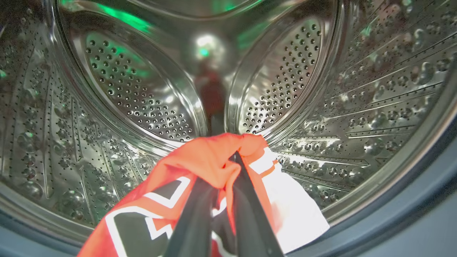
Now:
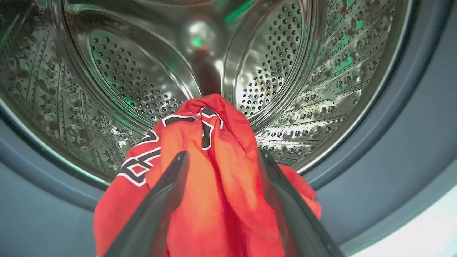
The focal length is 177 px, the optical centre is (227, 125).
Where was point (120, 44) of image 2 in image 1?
[120, 49]
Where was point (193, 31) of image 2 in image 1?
[201, 45]
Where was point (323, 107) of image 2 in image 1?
[331, 144]
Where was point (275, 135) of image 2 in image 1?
[278, 161]
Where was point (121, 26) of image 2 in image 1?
[121, 32]
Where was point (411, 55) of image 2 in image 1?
out of view
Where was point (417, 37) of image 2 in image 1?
out of view
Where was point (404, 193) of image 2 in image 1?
out of view
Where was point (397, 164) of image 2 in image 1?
out of view
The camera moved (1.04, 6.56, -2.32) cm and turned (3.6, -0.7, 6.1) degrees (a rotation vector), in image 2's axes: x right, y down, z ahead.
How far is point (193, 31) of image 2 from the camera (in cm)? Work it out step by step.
Same point in image 1: (201, 45)
Lens distortion: small
With the camera's turn undone = (201, 45) rotated by (-3.6, 0.7, -6.1) degrees = (196, 61)
Shift in y = 61 - 31 = 30 px
Pixels from centre = 61 - 125 = -64 px
Depth = (focal length * move down - pixels from centre * move ahead) / shift = (177 * 6.56 - (-64) * (-2.32)) / 30 = (1161.12 - 148.48) / 30 = 1012.64 / 30 = 33.8 cm
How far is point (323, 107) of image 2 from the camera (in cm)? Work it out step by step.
Same point in image 1: (331, 144)
Lens distortion: small
With the camera's turn undone = (331, 144) rotated by (-3.6, 0.7, -6.1) degrees = (337, 144)
Shift in y = 144 - 107 = 37 px
Pixels from centre = 144 - 125 = 19 px
Depth = (focal length * move down - pixels from centre * move ahead) / shift = (177 * 6.56 - 19 * (-2.32)) / 37 = (1161.12 - (-44.08)) / 37 = 1205.2 / 37 = 32.6 cm
